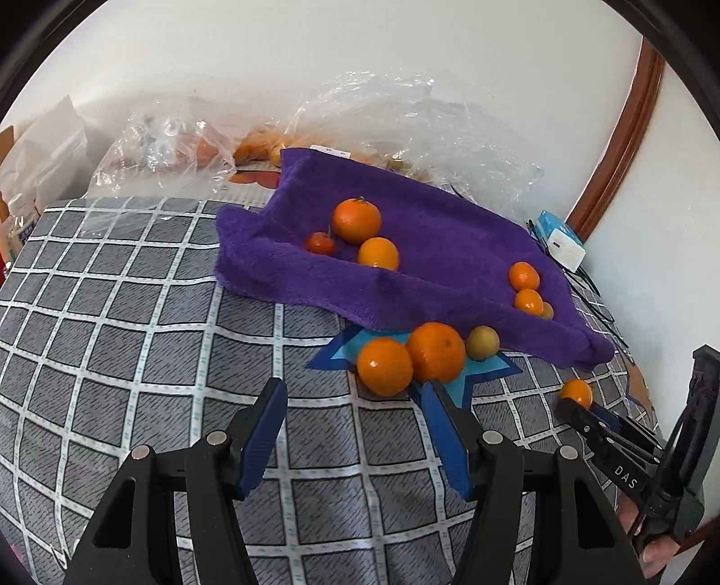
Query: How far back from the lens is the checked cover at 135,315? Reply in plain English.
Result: About 5.3 inches from the camera.
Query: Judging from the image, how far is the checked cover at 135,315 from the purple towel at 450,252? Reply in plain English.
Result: Estimated: 11.5 inches.
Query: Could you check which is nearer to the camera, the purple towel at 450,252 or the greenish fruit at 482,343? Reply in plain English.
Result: The greenish fruit is closest.
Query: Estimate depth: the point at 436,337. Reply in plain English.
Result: The depth is 6.3 inches.
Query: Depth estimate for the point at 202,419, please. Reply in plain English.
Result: I'd say 4.4 inches.
